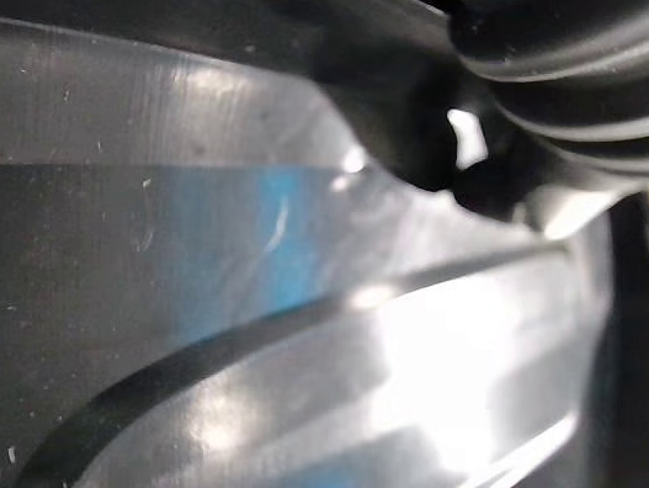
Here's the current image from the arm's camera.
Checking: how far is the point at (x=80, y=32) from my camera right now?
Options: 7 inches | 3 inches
3 inches
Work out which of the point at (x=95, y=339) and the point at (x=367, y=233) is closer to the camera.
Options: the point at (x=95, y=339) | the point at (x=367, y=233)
the point at (x=95, y=339)
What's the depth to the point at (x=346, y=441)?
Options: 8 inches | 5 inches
5 inches
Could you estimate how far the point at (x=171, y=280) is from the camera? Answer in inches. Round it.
4 inches.
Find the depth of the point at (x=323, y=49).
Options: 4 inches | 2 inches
4 inches
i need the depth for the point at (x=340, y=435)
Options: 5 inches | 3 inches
5 inches
